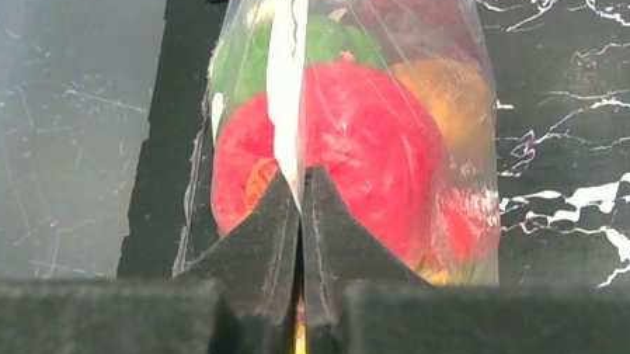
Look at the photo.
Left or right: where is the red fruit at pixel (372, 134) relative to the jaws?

Right.

